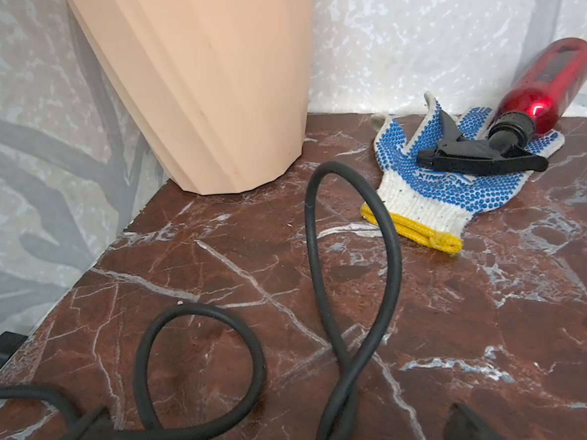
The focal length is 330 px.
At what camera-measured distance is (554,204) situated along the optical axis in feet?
0.878

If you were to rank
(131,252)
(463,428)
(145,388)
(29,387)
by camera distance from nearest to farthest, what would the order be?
(463,428), (145,388), (29,387), (131,252)

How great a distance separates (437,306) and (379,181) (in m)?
0.129

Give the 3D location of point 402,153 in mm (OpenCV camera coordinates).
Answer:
(100, -57, 317)

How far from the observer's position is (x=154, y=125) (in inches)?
10.55

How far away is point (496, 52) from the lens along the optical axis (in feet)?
1.241

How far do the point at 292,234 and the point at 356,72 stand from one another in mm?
253

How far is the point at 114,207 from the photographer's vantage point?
1.197 feet

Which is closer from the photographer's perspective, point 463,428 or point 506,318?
point 463,428

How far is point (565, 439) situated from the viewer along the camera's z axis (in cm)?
15.6

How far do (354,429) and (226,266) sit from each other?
0.137m

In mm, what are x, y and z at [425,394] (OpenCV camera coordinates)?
(69, 86, 175)

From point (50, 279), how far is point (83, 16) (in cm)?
21.5

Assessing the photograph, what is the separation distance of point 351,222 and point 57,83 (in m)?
0.286

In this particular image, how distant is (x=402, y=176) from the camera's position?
0.284 metres

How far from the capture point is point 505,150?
0.285m

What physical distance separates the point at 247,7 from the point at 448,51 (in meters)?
0.269

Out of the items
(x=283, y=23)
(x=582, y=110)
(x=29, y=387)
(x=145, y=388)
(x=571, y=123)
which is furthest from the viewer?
(x=582, y=110)

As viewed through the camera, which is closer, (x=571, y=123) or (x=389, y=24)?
(x=571, y=123)

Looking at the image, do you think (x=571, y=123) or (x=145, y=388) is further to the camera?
(x=571, y=123)

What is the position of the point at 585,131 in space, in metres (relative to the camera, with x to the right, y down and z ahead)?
(0.273, -0.077, 0.333)

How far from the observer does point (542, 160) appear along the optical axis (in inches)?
10.53

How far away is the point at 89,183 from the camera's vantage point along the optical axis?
0.333m
